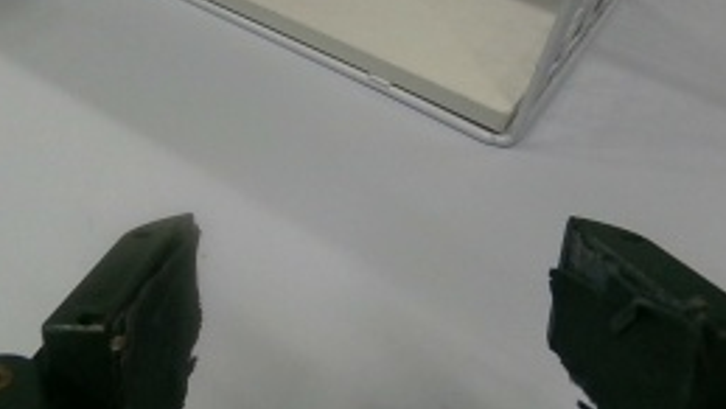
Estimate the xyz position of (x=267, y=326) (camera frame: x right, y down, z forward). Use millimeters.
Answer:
(-29, 37, 182)

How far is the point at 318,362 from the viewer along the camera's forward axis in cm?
17.6

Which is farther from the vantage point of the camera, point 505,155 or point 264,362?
point 505,155

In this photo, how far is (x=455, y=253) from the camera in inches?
8.22

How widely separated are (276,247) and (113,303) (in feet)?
0.433

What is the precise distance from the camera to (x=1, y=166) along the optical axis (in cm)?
21.0

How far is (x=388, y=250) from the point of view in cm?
20.7

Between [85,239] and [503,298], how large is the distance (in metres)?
0.138

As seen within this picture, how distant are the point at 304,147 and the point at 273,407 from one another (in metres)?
0.104

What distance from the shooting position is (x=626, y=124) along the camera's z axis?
26.4 centimetres

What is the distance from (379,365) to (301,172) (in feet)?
0.263

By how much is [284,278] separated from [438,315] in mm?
50

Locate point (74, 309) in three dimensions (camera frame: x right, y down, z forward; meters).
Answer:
(-0.034, 0.012, 0.068)

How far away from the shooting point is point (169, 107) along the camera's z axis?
0.788 feet

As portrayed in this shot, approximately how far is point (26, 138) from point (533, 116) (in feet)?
0.652

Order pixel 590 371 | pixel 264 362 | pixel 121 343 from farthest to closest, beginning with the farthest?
pixel 264 362 → pixel 590 371 → pixel 121 343

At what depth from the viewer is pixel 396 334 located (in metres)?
0.186

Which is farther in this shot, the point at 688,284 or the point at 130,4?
the point at 130,4

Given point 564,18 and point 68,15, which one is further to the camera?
point 68,15

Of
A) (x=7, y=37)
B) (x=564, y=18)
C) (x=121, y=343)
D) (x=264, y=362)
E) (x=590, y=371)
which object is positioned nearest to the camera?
(x=121, y=343)

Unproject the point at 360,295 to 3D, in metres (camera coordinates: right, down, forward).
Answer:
(-0.001, 0.029, 0.194)

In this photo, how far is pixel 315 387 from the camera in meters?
0.171

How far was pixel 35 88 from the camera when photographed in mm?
238
